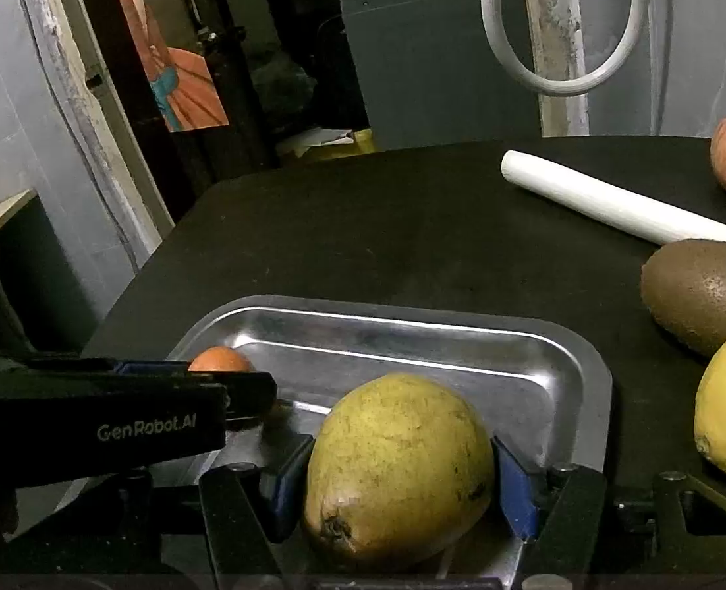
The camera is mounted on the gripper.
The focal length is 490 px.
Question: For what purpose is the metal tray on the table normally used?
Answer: Holding or serving items

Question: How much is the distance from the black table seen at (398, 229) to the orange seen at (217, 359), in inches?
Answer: approx. 6 inches

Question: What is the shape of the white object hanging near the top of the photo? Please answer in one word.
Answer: Loop

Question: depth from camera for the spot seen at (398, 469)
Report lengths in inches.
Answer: approx. 4 inches

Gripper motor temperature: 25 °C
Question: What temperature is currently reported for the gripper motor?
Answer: 25 °C

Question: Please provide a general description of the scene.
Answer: A gripper is positioned around a large yellowish fruit above a shiny metal tray on a dark table. A small orange object is partly visible at the left of the tray, while a white rod, a brown oval object and other items lie to the right. Grey walls and a dark, cluttered area are visible in the background.

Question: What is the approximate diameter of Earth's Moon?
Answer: About 3,474 kilometres

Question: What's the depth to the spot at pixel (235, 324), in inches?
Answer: approx. 10 inches

